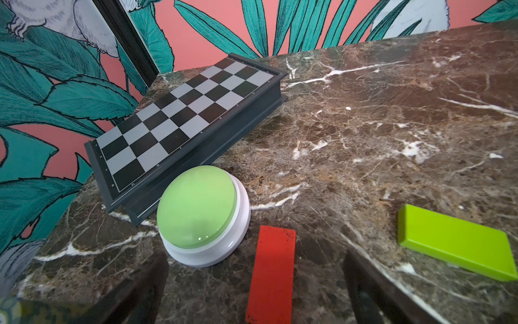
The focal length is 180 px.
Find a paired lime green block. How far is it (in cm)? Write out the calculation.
Position in the image: (461, 244)
Edges: (452, 263), (465, 220)
Size in the image = sqrt((465 - 452)**2 + (263 - 220)**2) = 45 px
Real size ~ 3.1 cm
Distance from the camera = focal length * real size / size in the image = 180 * 3.1 / 45 = 12.4 cm
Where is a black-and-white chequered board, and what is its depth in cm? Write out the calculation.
Position in the image: (135, 145)
Edges: (107, 166), (250, 66)
Size in the image = sqrt((250 - 107)**2 + (166 - 66)**2) = 174 px
Real size ~ 22.4 cm
Distance from the camera = focal length * real size / size in the image = 180 * 22.4 / 174 = 23.2 cm
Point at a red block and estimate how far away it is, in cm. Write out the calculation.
Position in the image: (268, 308)
Edges: (252, 274), (292, 277)
Size in the image = sqrt((292 - 252)**2 + (277 - 274)**2) = 40 px
Real size ~ 2.9 cm
Distance from the camera = focal length * real size / size in the image = 180 * 2.9 / 40 = 13.1 cm
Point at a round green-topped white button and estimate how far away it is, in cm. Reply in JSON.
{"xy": [197, 206], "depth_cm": 15.6}
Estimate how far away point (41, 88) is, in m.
0.243
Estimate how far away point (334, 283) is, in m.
0.135
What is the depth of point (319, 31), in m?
0.362
